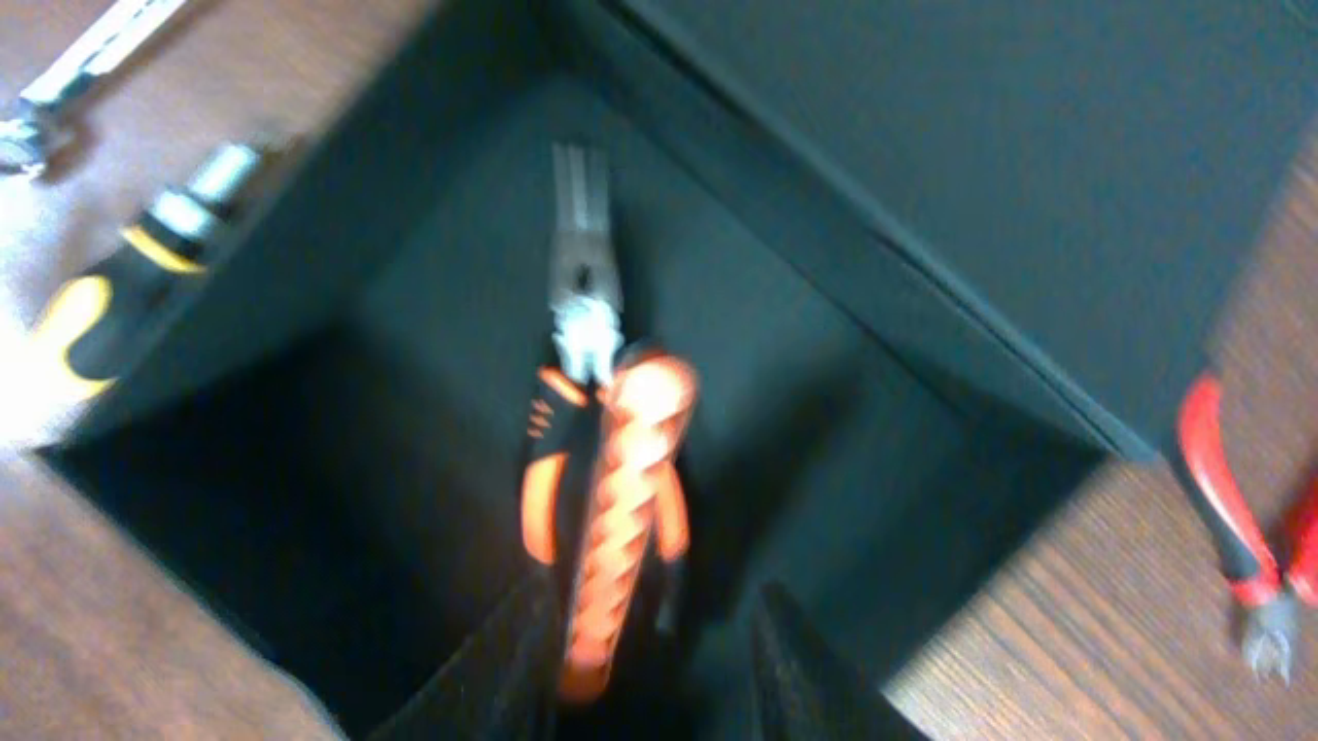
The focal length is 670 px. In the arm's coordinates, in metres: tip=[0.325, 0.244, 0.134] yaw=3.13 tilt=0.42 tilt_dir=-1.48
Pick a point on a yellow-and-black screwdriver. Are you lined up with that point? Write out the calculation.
Yellow-and-black screwdriver: at (93, 322)
Where the gripper would land: (674, 463)
Gap right in the picture: about -0.195 m
Gap up in the picture: about 0.048 m
Picture right, in the arm's axes = (cos(yaw), sin(yaw)) = (cos(3.13), sin(3.13)) = (-1.000, 0.012)
Picture up, in the arm's axes = (-sin(yaw), cos(yaw)) = (-0.012, -1.000)
Move = gap right * picture right + gap up * picture up = -0.195 * (-1.000, 0.012) + 0.048 * (-0.012, -1.000) = (0.194, -0.050) m
Goal = tip + move = (0.325, 0.244) + (0.194, -0.050) = (0.519, 0.194) m
Distance to move = sqrt(0.194^2 + (-0.050)^2) = 0.200 m
Lined up (within 0.02 m)? 0.200 >= 0.02, so no
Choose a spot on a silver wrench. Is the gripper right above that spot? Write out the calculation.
Silver wrench: at (62, 83)
Where the gripper would land: (674, 463)
Gap right in the picture: about -0.231 m
Gap up in the picture: about 0.139 m
Picture right, in the arm's axes = (cos(yaw), sin(yaw)) = (cos(3.13), sin(3.13)) = (-1.000, 0.012)
Picture up, in the arm's axes = (-sin(yaw), cos(yaw)) = (-0.012, -1.000)
Move = gap right * picture right + gap up * picture up = -0.231 * (-1.000, 0.012) + 0.139 * (-0.012, -1.000) = (0.229, -0.142) m
Goal = tip + move = (0.325, 0.244) + (0.229, -0.142) = (0.554, 0.102) m
Distance to move = sqrt(0.229^2 + (-0.142)^2) = 0.269 m
Lined up (within 0.02 m)? 0.269 >= 0.02, so no
